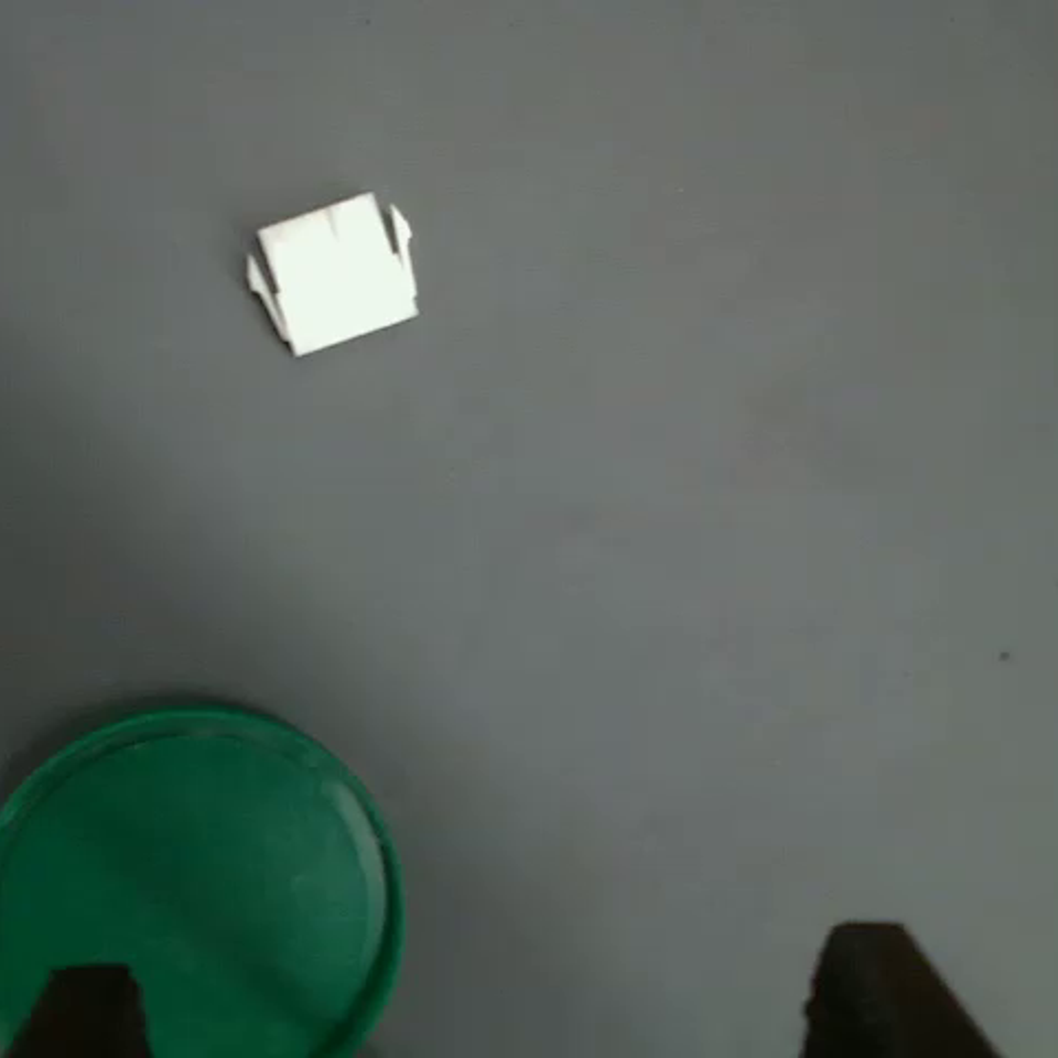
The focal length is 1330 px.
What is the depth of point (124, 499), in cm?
26.8
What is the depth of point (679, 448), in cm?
27.8
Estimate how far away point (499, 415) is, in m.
0.273
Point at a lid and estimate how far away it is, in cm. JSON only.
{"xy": [181, 880], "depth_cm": 27.5}
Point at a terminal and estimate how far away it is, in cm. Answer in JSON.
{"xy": [336, 274], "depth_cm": 25.6}
